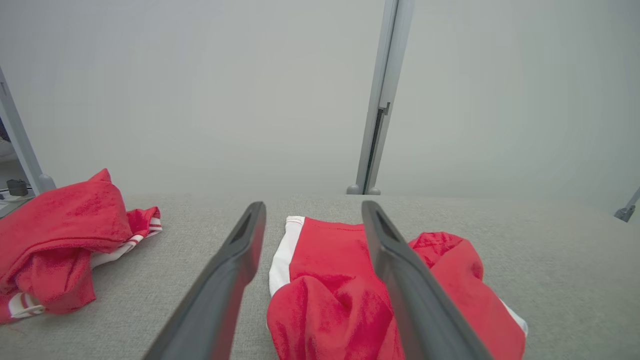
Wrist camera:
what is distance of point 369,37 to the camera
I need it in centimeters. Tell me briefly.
From the viewpoint of this photo, point 369,37 is 60.4 cm away.
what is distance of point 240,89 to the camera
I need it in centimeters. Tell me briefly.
From the viewpoint of this photo, point 240,89 is 63.9 cm away.
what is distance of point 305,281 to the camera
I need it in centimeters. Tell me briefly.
From the viewpoint of this photo, point 305,281 is 20.3 cm away.
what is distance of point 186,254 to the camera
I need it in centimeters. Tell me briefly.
From the viewpoint of this photo, point 186,254 is 29.1 cm away.
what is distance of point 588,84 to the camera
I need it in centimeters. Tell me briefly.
From the viewpoint of this photo, point 588,84 is 66.2 cm away.
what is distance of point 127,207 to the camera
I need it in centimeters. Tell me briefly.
From the viewpoint of this photo, point 127,207 is 39.5 cm away.
